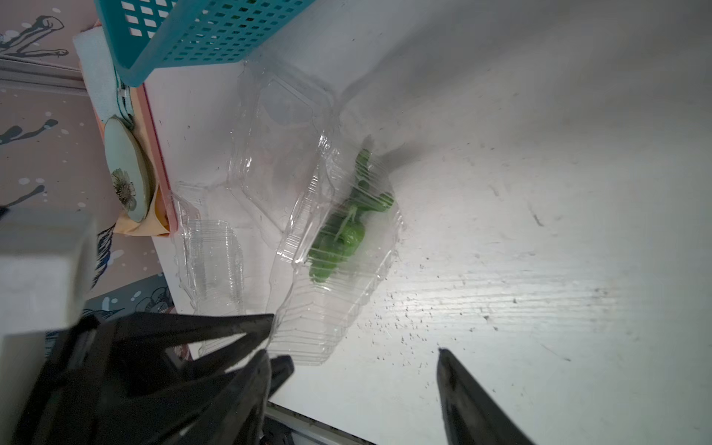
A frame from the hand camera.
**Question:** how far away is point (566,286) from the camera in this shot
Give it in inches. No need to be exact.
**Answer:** 6 in.

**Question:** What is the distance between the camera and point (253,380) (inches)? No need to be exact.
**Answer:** 3 in.

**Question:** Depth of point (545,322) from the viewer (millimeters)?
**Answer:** 174 mm.

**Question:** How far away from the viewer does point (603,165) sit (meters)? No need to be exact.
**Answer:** 0.14 m.

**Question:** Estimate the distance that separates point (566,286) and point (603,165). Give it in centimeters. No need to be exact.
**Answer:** 7 cm.

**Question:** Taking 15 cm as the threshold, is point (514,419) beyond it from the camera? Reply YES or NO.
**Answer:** YES.

